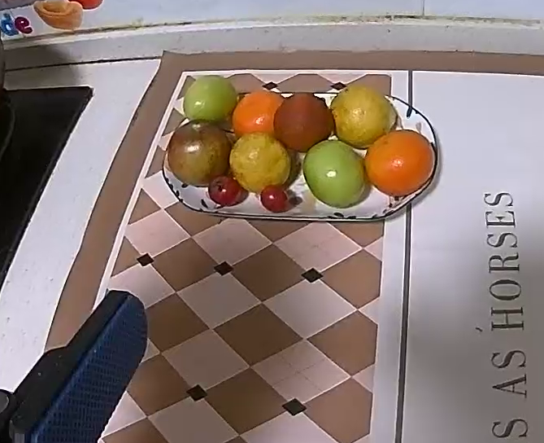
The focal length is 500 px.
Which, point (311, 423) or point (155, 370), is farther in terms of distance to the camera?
point (155, 370)

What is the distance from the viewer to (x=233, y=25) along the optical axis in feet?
1.941

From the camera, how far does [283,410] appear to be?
384 millimetres

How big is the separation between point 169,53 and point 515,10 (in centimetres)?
45.0

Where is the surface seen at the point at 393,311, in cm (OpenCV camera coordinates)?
(10.0, 7.7, 41.0)

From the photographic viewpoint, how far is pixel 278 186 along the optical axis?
45.7 centimetres

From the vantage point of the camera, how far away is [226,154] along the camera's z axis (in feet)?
1.564

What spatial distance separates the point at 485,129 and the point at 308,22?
0.245m

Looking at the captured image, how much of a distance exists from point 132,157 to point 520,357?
449mm

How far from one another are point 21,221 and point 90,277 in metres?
0.132

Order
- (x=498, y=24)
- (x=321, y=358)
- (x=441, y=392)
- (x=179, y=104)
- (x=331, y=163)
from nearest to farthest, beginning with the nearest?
(x=441, y=392) < (x=321, y=358) < (x=331, y=163) < (x=498, y=24) < (x=179, y=104)

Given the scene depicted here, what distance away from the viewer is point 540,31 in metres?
0.501

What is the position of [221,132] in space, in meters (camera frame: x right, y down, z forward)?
(-0.050, -0.085, 0.481)

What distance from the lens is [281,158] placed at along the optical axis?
45.6 cm

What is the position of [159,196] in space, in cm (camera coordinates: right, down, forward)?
(-11.9, -2.4, 52.2)

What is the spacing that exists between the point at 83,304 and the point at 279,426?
223mm

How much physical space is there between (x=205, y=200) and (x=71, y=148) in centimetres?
22.3

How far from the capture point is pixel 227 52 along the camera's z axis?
2.059 ft

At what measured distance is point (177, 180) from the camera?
49.7cm

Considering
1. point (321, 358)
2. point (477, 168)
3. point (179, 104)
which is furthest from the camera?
point (179, 104)

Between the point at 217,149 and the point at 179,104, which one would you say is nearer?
the point at 217,149

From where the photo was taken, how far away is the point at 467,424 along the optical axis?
34.6cm
